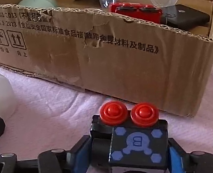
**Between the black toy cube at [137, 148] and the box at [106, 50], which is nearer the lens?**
the black toy cube

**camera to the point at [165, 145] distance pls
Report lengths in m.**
0.120m

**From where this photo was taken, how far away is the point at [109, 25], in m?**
0.145m

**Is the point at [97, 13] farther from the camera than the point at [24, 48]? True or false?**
false

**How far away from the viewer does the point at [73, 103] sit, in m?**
0.199m

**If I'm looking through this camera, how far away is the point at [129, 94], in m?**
0.181m

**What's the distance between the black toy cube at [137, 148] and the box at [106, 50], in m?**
0.073m

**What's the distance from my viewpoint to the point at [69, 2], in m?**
0.313m

